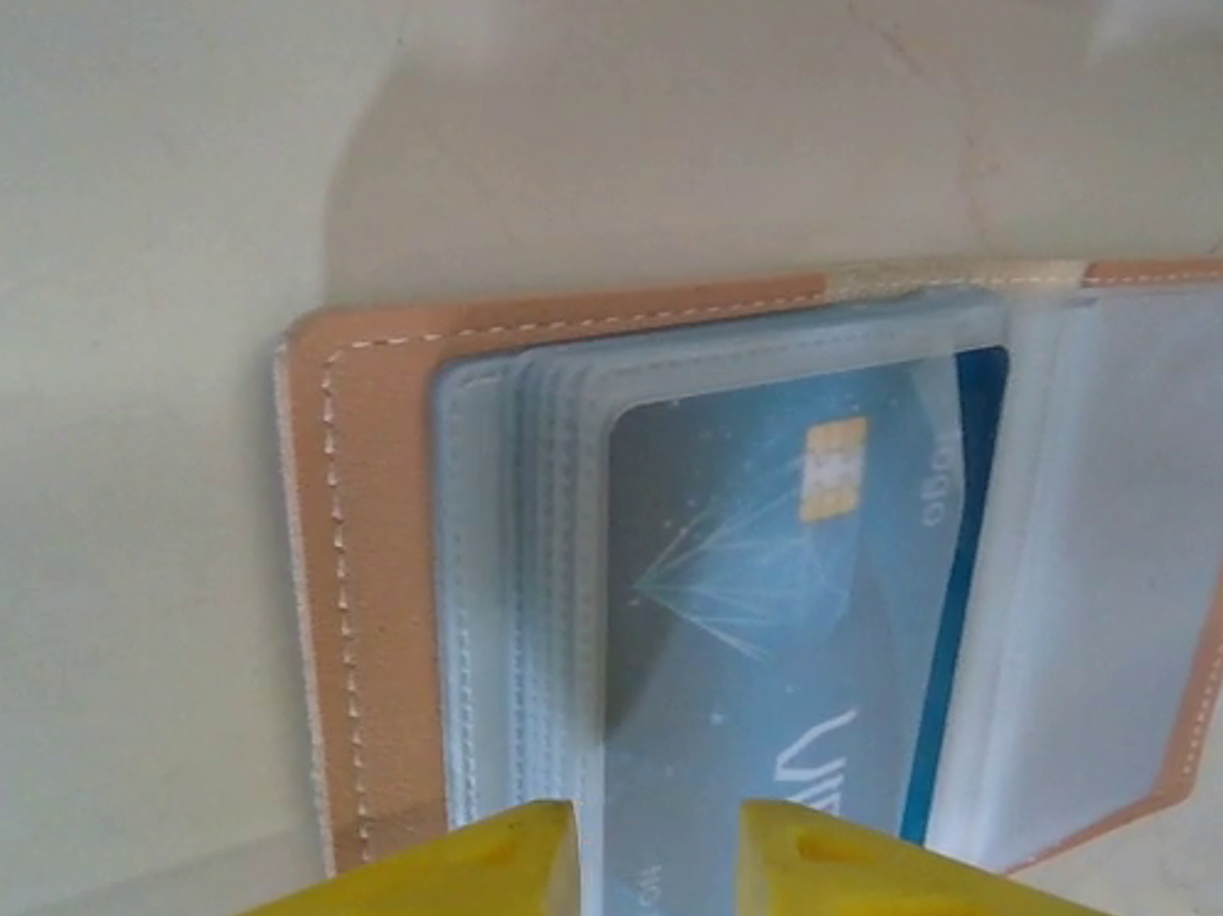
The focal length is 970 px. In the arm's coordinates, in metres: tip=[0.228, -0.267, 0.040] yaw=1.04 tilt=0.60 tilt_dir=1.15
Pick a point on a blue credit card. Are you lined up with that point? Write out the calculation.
Blue credit card: pixel (764, 688)
Spot straight below the gripper: (602, 791)
Error right in the image ≈ 0.021 m
Error up in the image ≈ 0.006 m
Image right, in the arm's axes = (cos(yaw), sin(yaw)) = (cos(1.04), sin(1.04)) = (0.506, 0.862)
Image up, in the arm's axes = (-sin(yaw), cos(yaw)) = (-0.862, 0.506)
Move = error right × image right + error up × image up = 0.021 × (0.506, 0.862) + 0.006 × (-0.862, 0.506) = (0.005, 0.021) m
Target = tip + move = (0.228, -0.267) + (0.005, 0.021) = (0.233, -0.246) m
Distance to move = √(0.005² + 0.021²) = 0.022 m
Lined up (within 0.02 m)? 0.022 ≥ 0.02, so no
